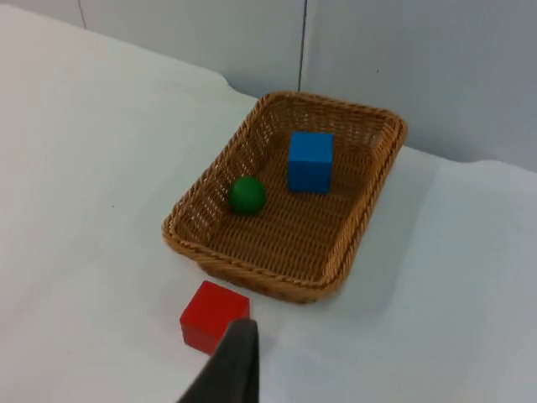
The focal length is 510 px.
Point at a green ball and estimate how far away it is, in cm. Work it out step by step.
Pixel: (247, 195)
Edge pixels: (247, 176), (247, 216)
Size in the image = 216 - 176 = 40 px
Actual size ~ 4.5 cm
Depth = focal length * actual size / size in the image = 510 * 4.5 / 40 = 57.4 cm
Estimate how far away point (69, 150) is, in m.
0.68
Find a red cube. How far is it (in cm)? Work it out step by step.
Pixel: (211, 316)
Edge pixels: (193, 348), (231, 290)
Size in the image = sqrt((231 - 193)**2 + (348 - 290)**2) = 69 px
Actual size ~ 6.7 cm
Depth = focal length * actual size / size in the image = 510 * 6.7 / 69 = 49.5 cm
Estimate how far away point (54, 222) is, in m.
0.59
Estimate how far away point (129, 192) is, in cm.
62.8
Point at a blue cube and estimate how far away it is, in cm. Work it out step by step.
Pixel: (310, 160)
Edge pixels: (308, 192), (311, 132)
Size in the image = sqrt((311 - 308)**2 + (192 - 132)**2) = 60 px
Actual size ~ 7.0 cm
Depth = focal length * actual size / size in the image = 510 * 7.0 / 60 = 59.5 cm
